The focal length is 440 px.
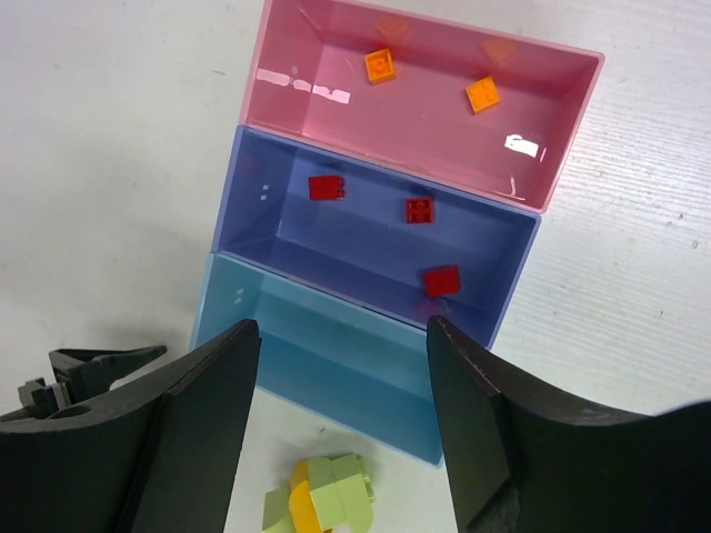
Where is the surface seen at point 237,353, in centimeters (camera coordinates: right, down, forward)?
(-3.4, 2.3, 12.2)

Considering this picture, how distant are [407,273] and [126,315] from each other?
9.80 inches

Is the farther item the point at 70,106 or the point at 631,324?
the point at 70,106

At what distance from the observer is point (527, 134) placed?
0.265 m

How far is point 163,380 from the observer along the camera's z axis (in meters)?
0.092

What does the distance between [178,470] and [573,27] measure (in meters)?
0.294

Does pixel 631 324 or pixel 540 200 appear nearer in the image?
pixel 540 200

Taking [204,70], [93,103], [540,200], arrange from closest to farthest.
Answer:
[540,200]
[204,70]
[93,103]

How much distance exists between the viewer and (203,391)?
0.097 metres

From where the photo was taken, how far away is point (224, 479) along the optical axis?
0.110 metres

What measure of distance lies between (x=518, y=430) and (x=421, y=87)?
256 millimetres

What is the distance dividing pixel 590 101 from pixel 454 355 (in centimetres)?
22.5

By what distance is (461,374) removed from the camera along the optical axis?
0.323 feet

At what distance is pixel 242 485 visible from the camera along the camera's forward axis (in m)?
0.373

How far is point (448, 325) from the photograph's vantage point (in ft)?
0.427

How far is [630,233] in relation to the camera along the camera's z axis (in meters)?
0.262

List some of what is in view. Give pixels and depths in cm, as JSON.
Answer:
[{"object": "pink bin", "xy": [574, 120], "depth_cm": 20.0}, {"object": "light blue bin", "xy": [334, 355], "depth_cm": 32.6}, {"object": "dark blue bin", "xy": [367, 239], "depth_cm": 30.4}]

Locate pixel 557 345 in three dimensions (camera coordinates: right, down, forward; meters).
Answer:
(0.130, 0.050, 0.285)
